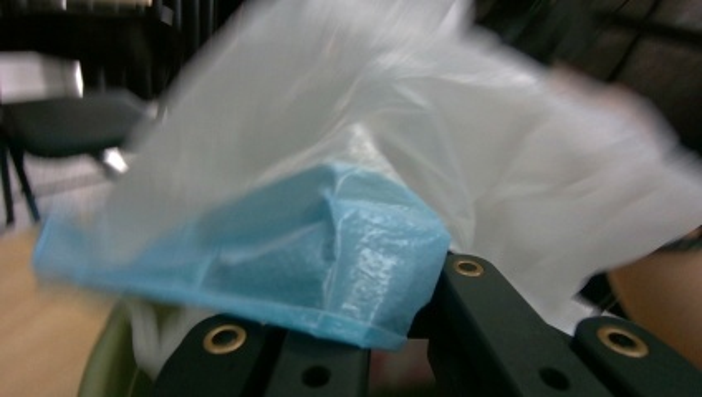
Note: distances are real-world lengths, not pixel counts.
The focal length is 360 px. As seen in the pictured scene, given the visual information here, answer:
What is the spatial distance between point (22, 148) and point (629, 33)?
1622 millimetres

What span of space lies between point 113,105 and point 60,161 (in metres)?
0.309

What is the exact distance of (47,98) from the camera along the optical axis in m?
1.078

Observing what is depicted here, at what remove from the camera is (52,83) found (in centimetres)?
158.9

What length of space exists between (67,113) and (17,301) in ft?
2.975

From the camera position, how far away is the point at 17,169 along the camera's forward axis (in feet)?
2.948

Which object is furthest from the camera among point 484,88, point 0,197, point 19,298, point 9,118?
point 0,197

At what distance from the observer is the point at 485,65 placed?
0.135 m

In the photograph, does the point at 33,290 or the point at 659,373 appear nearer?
the point at 659,373

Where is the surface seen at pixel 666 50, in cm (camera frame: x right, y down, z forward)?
(83.6, -39.4, 94.7)

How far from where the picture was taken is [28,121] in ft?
3.096

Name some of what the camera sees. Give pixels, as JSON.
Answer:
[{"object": "blue hem", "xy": [274, 248]}]

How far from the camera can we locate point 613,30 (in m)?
1.004

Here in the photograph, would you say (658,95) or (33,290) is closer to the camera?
(33,290)

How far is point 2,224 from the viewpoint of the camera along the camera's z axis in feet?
3.877

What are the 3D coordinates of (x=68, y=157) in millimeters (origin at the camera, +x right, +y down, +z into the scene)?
(-737, -107, 930)

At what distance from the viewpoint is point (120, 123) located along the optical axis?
106.3 cm

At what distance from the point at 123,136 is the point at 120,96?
0.295 meters
